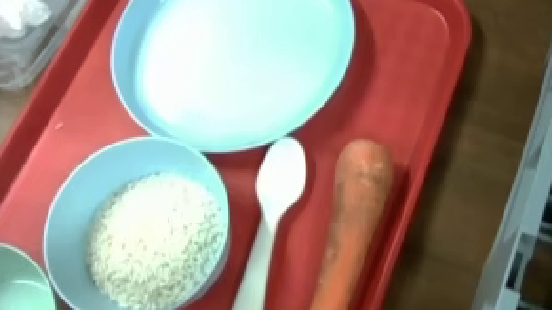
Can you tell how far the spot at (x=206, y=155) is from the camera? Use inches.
17.9 inches.
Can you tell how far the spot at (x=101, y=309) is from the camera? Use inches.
15.6 inches.
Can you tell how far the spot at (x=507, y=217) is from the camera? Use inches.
13.5 inches.
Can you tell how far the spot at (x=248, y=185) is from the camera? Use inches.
17.2 inches.
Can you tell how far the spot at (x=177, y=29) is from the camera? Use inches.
19.6 inches.
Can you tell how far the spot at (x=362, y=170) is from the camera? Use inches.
15.2 inches.
